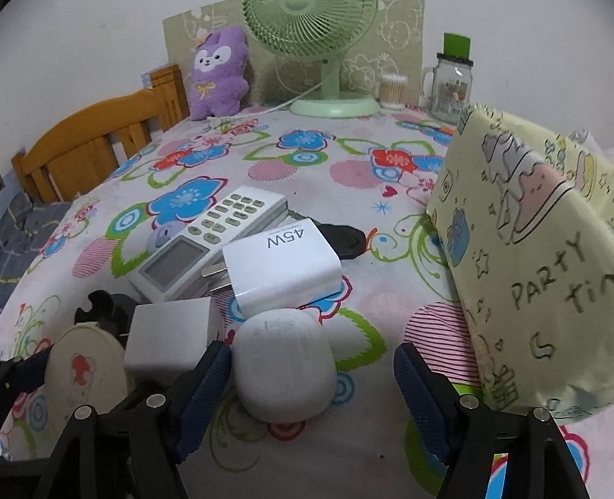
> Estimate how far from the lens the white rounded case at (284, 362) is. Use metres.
0.100
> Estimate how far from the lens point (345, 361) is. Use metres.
0.122
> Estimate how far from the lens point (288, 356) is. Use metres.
0.101
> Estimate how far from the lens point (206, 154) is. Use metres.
0.339
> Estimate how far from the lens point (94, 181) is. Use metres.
0.696
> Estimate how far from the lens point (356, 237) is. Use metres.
0.184
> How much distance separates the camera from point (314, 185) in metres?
0.246
